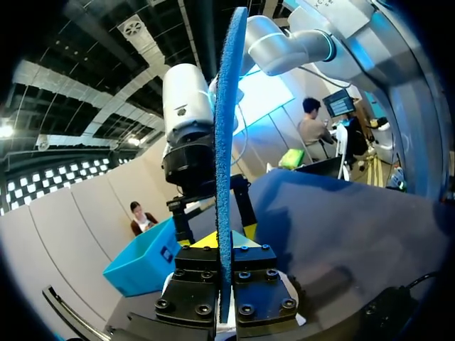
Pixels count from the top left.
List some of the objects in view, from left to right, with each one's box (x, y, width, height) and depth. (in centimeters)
- blue plastic bin: [103, 218, 77, 79], 34.2 cm
- computer monitor: [323, 89, 32, 28], 162.8 cm
- white chair: [336, 124, 14, 56], 80.3 cm

